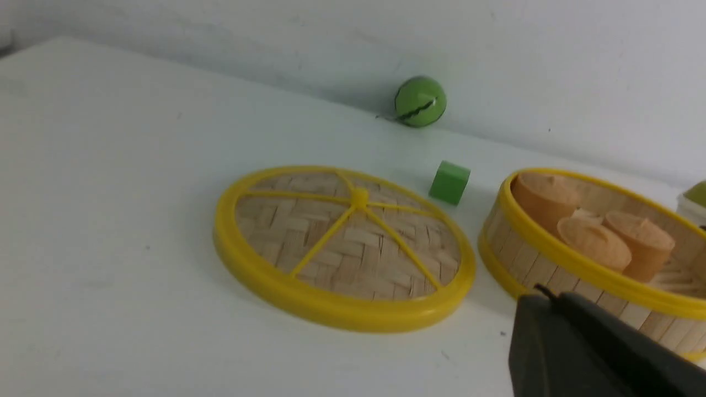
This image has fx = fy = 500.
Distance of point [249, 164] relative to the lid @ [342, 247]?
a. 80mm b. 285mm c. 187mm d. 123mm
c

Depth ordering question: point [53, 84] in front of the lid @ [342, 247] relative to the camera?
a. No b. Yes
a

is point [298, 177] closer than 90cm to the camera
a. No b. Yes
b

